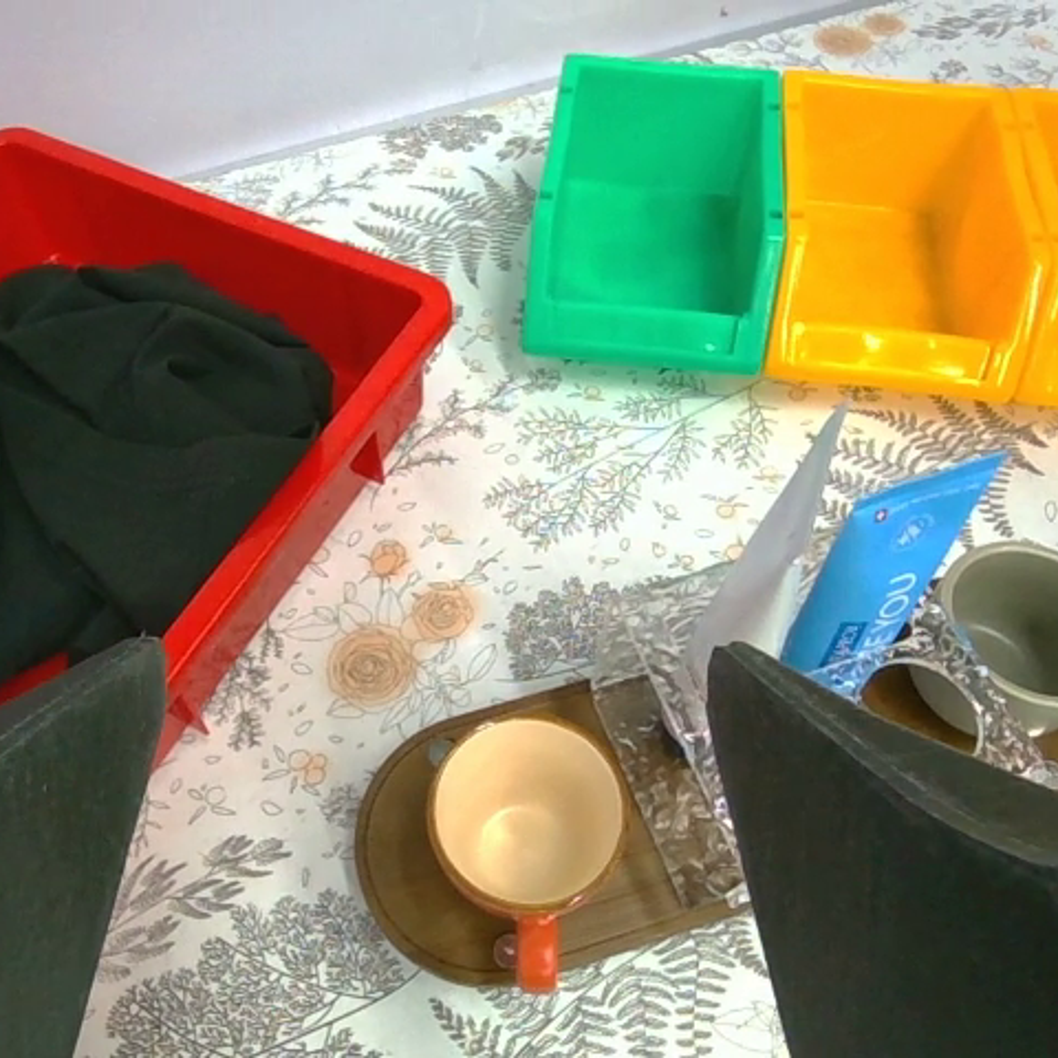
Tell me the width of the orange cup in the real world.
Answer:
About 5.9cm
Looking at the picture, what's the actual width of the yellow bin at (918, 281)?
Answer:
About 12.0cm
What's the as-the-crow-flies distance from the yellow bin at (918, 281) to the blue toothpaste tube at (898, 534)?
Answer:
About 34.2cm
Between the blue toothpaste tube and the orange cup, which is nearer the lens?
Answer:
The blue toothpaste tube
